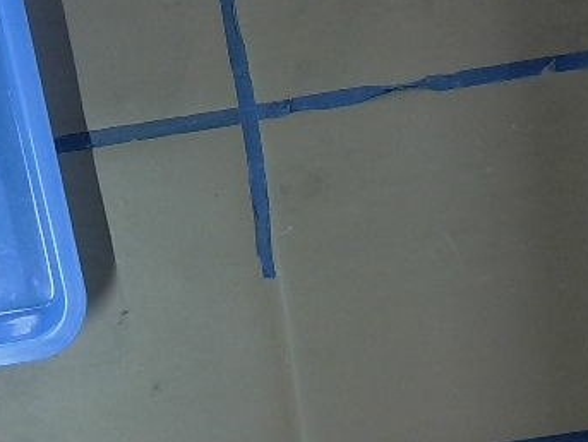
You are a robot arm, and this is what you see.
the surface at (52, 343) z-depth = 45.7 centimeters
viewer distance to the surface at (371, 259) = 49.3 centimeters
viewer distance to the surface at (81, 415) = 50.1 centimeters
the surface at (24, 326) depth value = 47.0 centimeters
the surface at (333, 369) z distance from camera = 50.7 centimeters
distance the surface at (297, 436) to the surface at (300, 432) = 0.3 centimeters
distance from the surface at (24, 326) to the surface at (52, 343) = 2.6 centimeters
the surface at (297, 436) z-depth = 51.6 centimeters
